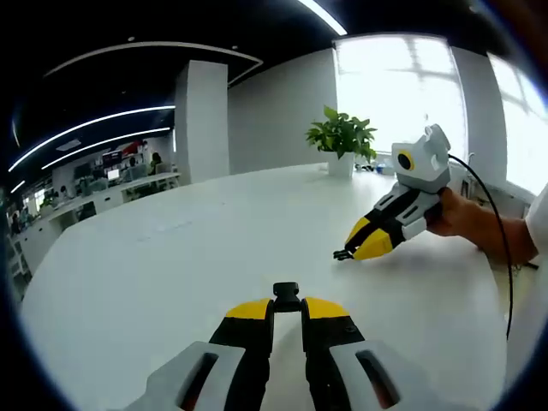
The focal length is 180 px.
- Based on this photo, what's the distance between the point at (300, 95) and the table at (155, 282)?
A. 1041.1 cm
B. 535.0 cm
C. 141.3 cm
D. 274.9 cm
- D
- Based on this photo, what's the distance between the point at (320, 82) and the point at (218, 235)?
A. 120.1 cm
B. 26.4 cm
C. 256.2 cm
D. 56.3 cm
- C
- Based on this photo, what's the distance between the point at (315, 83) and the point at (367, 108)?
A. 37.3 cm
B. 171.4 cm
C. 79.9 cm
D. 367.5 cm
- C
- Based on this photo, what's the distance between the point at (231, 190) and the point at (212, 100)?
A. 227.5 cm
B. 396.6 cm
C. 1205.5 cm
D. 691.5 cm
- A
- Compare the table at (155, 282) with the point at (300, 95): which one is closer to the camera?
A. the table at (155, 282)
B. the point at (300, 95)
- A
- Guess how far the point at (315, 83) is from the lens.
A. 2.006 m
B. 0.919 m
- A
